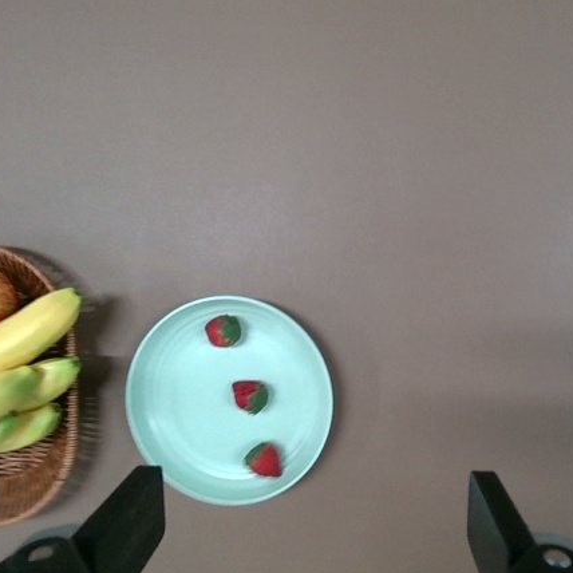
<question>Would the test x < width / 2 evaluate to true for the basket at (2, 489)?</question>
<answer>yes</answer>
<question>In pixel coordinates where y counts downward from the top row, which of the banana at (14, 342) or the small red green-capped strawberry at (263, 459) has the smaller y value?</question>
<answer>the banana</answer>
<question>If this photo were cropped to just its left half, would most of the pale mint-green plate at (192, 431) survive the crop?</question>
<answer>yes</answer>
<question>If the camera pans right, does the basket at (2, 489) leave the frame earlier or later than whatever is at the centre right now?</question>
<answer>earlier</answer>
